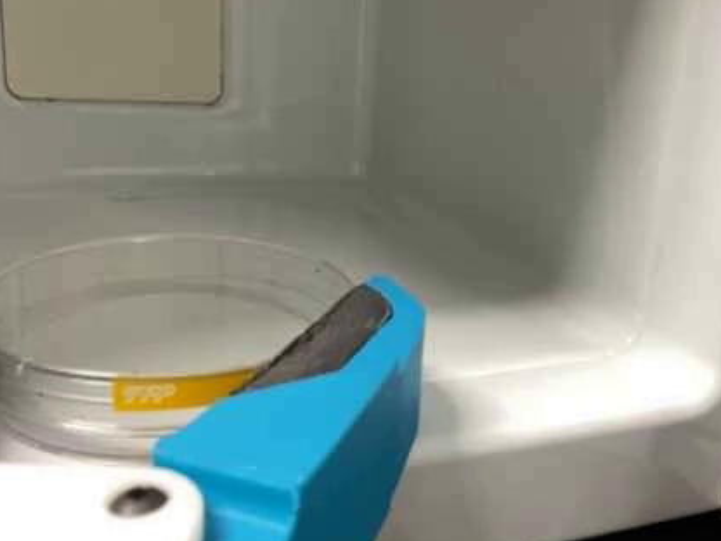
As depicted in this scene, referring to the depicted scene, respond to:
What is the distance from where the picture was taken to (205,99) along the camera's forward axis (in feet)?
1.26

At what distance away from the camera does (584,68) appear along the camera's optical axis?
9.42 inches

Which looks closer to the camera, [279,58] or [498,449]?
[498,449]

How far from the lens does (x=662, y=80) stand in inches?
8.18

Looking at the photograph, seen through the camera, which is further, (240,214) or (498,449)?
(240,214)

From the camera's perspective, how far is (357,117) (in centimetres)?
40.6

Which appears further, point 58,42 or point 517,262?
point 58,42

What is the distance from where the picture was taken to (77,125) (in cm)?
37.3

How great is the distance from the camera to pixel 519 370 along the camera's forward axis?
207mm

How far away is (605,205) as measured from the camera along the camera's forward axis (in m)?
0.23

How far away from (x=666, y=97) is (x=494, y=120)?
9.3 centimetres

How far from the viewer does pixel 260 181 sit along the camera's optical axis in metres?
0.40

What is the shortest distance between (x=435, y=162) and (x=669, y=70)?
0.14m

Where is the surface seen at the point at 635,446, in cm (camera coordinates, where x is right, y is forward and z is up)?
(6.7, 19.2, -4.3)

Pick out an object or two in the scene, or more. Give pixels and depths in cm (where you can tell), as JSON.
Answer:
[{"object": "white incubator floor", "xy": [538, 404], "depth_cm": 19.2}, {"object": "round dish", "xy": [156, 309]}]

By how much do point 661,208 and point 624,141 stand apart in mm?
25

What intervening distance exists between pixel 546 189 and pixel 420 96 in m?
0.11

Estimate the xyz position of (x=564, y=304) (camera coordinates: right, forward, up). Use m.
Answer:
(0.064, 0.245, -0.011)
